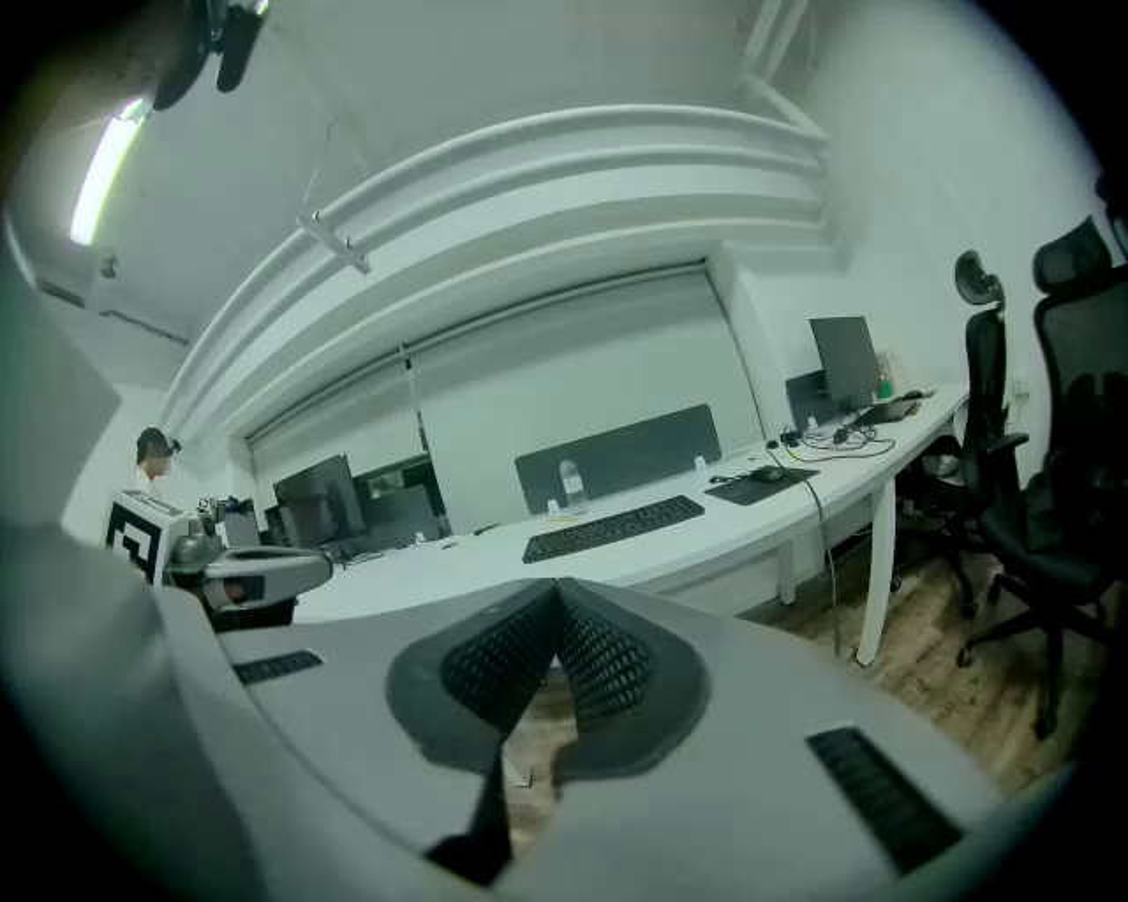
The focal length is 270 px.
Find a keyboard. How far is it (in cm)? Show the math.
Location: (610, 527)
Opposite edges: (524, 553), (699, 504)
Apparent size = sqrt((699 - 524)^2 + (553 - 504)^2) = 182 px
Actual size: about 44.0 cm
Distance from the camera = focal length * actual size / apparent size = 270 * 44.0 / 182 = 65.3 cm
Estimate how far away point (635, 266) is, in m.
1.219
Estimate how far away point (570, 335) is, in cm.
130.0
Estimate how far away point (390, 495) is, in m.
1.041
